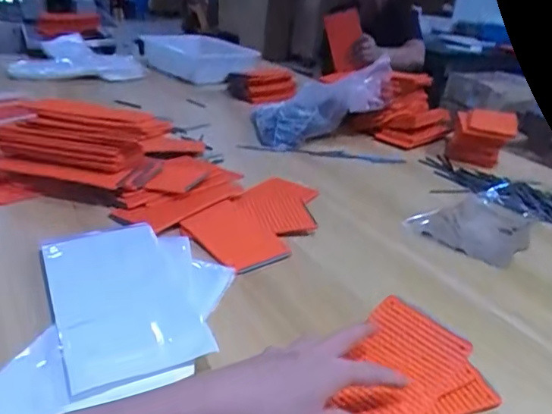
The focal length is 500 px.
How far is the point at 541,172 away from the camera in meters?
1.057

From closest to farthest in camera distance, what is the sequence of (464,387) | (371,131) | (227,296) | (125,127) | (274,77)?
(464,387), (227,296), (125,127), (371,131), (274,77)

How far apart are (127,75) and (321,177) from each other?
0.586 m

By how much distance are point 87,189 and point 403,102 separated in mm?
822

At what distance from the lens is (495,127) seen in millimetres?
1152

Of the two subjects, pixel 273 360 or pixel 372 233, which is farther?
pixel 372 233

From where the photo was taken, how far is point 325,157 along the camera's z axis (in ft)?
3.603

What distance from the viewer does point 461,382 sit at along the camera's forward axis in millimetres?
474

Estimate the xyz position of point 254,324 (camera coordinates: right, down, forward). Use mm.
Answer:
(-27, 148, 624)

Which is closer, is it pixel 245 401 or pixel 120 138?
pixel 245 401

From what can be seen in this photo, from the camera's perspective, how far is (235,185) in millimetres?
846

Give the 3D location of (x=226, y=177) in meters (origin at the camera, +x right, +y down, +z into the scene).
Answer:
(-0.083, -0.049, 0.829)

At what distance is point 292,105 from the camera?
1.123 m

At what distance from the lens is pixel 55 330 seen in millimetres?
463

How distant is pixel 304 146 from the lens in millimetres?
1149

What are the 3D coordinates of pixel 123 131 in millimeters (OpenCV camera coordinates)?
(-216, -107, 705)

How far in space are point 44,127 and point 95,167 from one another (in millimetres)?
86

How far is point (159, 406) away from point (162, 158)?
0.584 meters

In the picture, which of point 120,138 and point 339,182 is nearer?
point 120,138

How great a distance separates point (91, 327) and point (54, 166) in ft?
1.007

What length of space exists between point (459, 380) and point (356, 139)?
2.858 ft

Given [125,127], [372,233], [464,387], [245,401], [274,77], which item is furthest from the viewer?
[274,77]

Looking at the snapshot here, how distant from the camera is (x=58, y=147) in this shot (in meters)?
0.690
